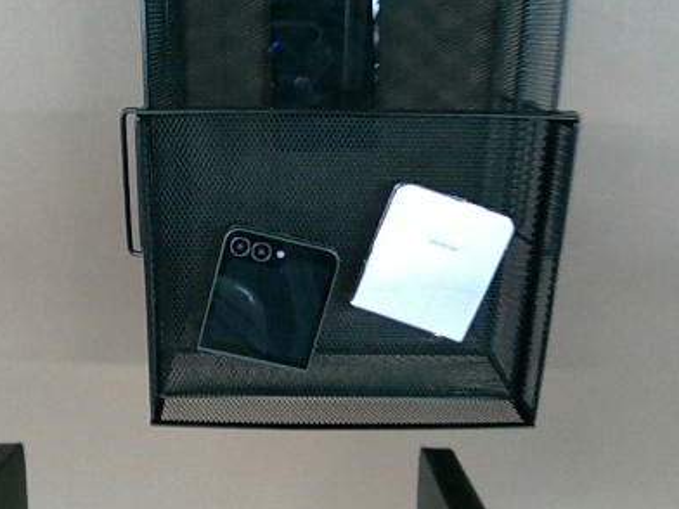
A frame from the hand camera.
How far do the fingertips need to slide left or right to match up with the phone at pixel column 274, row 279 (millimetres)? Answer: Laterally, the phone at pixel column 274, row 279 lies away from the gripper tips by 14 mm right.
Is the phone at pixel column 274, row 279 beyond where the jaws end up after a 300 mm advance along their pointing direction? Return a boolean. Answer: false
